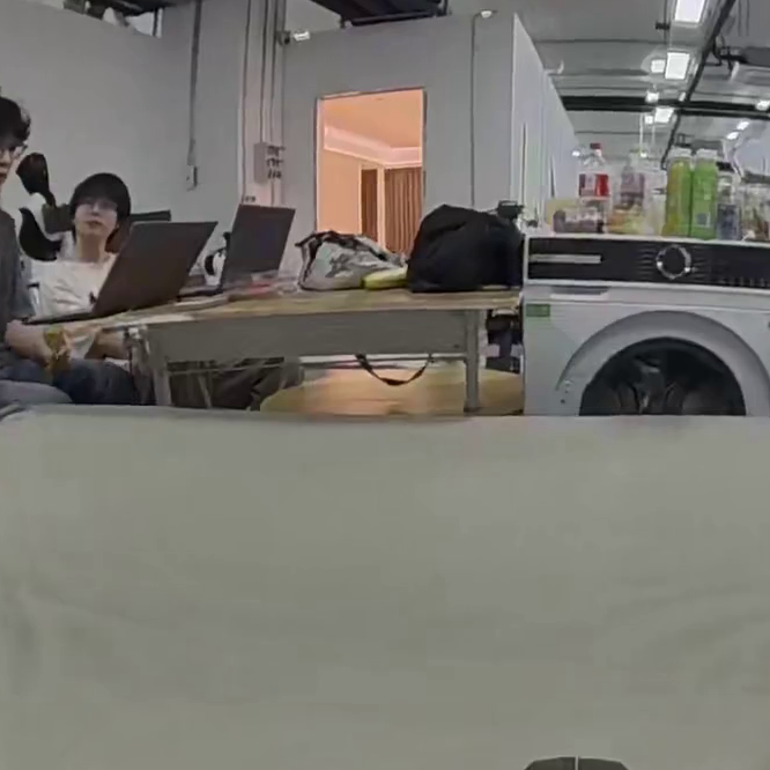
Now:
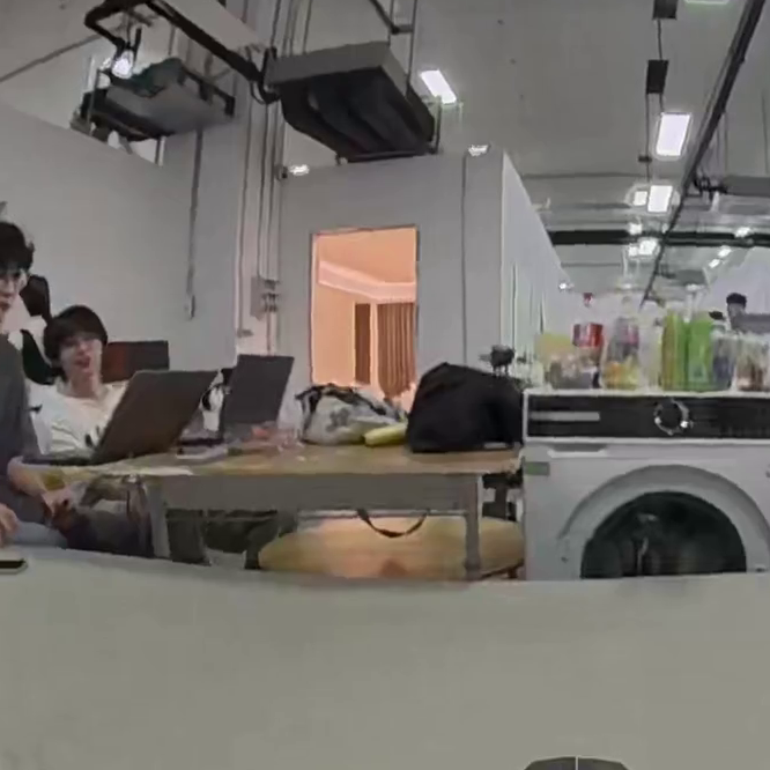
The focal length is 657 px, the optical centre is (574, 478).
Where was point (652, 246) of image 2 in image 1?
[669, 115]
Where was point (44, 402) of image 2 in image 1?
[44, 276]
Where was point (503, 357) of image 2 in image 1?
[510, 212]
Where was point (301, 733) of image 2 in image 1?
[289, 545]
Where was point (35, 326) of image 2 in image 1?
[34, 203]
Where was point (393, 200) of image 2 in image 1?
[399, 63]
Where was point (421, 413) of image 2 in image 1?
[421, 256]
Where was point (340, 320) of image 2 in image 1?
[346, 185]
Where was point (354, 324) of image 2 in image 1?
[360, 189]
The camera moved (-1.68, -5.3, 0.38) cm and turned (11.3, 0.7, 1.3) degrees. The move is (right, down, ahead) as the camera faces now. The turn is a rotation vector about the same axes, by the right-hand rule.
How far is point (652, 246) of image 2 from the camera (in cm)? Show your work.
In image 1: (669, 115)
Lens distortion: too large to triangulate
Estimated depth ≈ 808.4 cm
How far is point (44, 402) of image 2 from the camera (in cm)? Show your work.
In image 1: (44, 276)
Lens distortion: too large to triangulate
Estimated depth ≈ 158.0 cm
